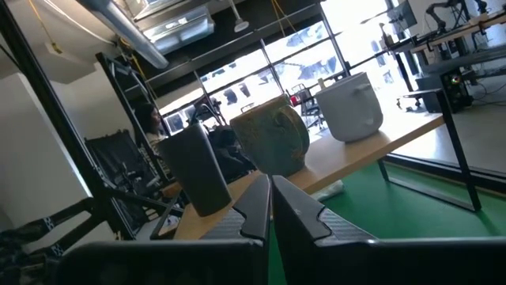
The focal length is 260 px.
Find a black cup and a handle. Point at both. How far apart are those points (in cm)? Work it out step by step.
Black cup: pixel (185, 150), depth: about 38.8 cm
Handle: pixel (287, 114), depth: about 35.7 cm
Difference across the image: about 15.7 cm
Depth difference = 38.8 - 35.7 = 3.1 cm
Total distance = sqrt(difference across the image^2 + depth difference^2) = sqrt(15.7^2 + 3.1^2) = 16.0 cm
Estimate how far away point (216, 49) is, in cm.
400.5
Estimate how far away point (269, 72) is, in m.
4.112
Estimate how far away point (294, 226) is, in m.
0.075
